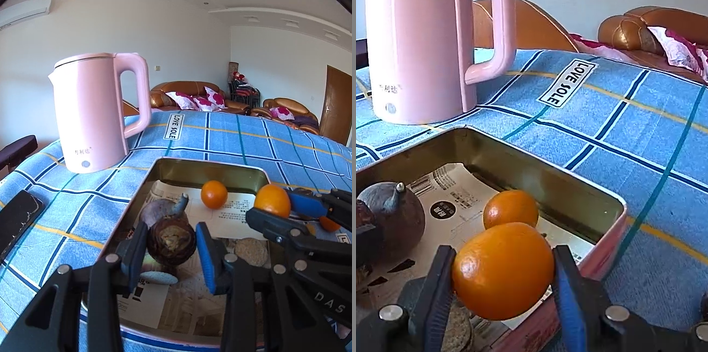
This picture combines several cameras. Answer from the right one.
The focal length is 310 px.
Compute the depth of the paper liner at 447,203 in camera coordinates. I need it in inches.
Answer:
Measured from the camera, the paper liner at 447,203 is 9.2 inches away.
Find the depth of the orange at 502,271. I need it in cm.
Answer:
In camera coordinates, the orange at 502,271 has a depth of 10.0 centimeters.
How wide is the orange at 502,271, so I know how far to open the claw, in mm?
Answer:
From the image, the width of the orange at 502,271 is estimated at 37 millimeters.
